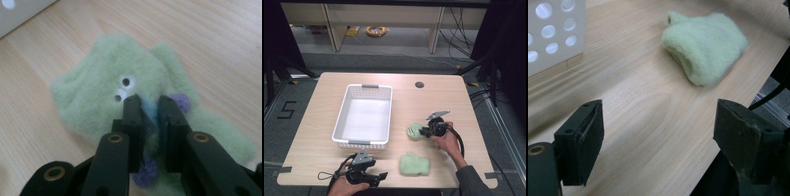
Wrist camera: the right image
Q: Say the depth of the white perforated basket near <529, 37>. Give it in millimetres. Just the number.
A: 100
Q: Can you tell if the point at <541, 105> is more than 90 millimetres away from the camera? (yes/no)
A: Yes.
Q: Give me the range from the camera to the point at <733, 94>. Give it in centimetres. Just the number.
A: 19
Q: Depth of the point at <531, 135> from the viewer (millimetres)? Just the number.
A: 106
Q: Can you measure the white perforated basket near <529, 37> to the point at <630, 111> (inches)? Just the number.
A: 3
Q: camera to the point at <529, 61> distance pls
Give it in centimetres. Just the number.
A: 11
